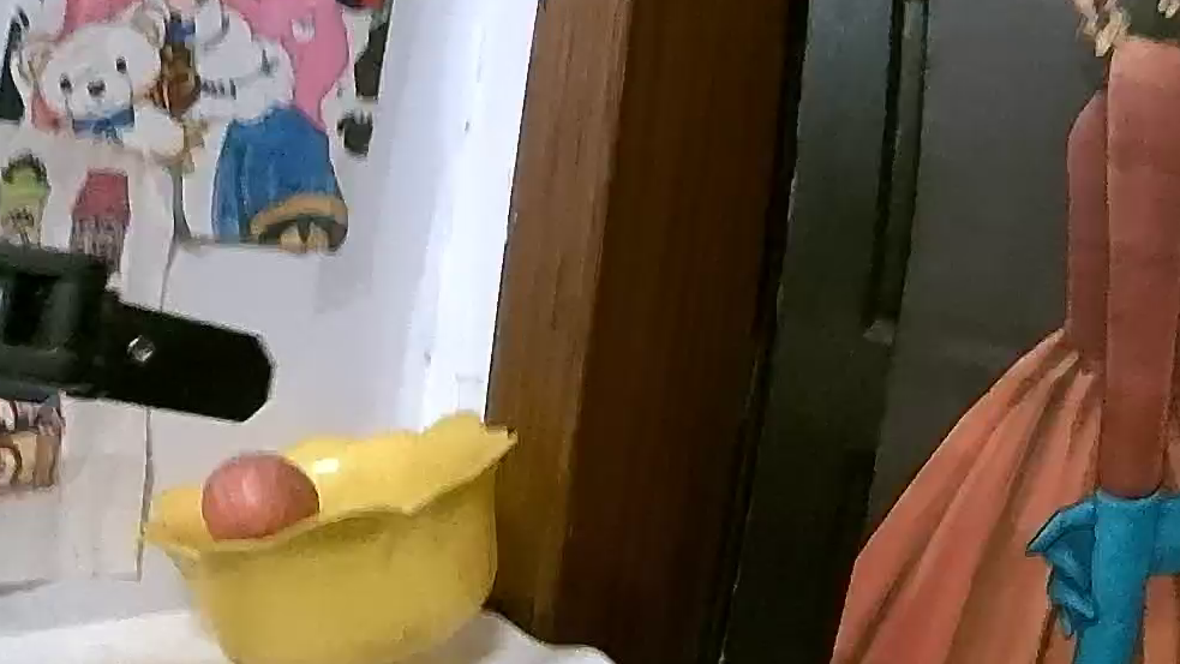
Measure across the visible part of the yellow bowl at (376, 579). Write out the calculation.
Actual size ≈ 16.3 cm
Opposite edges: (199, 609), (492, 501)
Size in the image = √((492 − 199)² + (609 − 501)²) = 312 px
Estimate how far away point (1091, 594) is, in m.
0.709
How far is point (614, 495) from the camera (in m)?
0.633
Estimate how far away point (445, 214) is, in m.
0.637
